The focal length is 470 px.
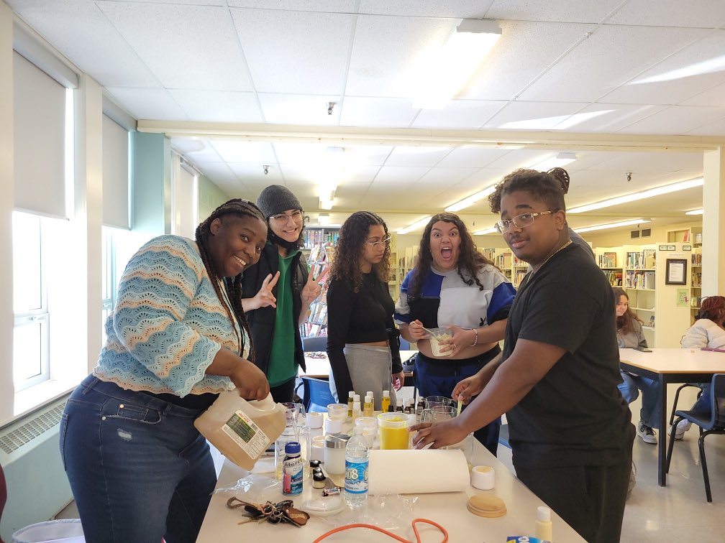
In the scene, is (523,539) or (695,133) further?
(695,133)

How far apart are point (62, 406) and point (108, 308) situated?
1371 mm

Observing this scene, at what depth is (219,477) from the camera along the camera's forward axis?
59.6 inches

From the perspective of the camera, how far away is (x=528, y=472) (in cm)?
148

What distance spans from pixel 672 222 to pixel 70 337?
42.3ft

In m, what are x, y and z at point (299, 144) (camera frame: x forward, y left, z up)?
(5.11, 0.68, 1.37)

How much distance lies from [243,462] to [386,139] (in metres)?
4.11

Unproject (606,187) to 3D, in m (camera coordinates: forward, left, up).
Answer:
(7.95, -4.10, 1.41)

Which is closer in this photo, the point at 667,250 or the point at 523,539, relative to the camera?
the point at 523,539

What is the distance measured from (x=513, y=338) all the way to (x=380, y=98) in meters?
2.99

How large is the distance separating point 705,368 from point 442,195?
18.7 feet

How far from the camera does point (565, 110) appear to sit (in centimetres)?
427

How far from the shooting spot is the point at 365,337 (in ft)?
8.13

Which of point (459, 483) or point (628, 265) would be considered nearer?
point (459, 483)

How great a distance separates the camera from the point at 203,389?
53.9 inches

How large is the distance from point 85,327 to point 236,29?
2324 millimetres

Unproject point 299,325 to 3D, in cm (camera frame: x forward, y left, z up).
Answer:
(260, 35, -30)

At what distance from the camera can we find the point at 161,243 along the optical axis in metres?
1.31

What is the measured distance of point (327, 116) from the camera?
4.54 meters

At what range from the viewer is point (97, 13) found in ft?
8.88

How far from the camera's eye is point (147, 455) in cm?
131

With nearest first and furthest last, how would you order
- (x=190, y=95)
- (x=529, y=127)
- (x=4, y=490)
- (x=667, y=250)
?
(x=4, y=490) → (x=190, y=95) → (x=529, y=127) → (x=667, y=250)

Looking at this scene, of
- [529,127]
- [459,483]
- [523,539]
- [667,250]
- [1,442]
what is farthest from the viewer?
[667,250]
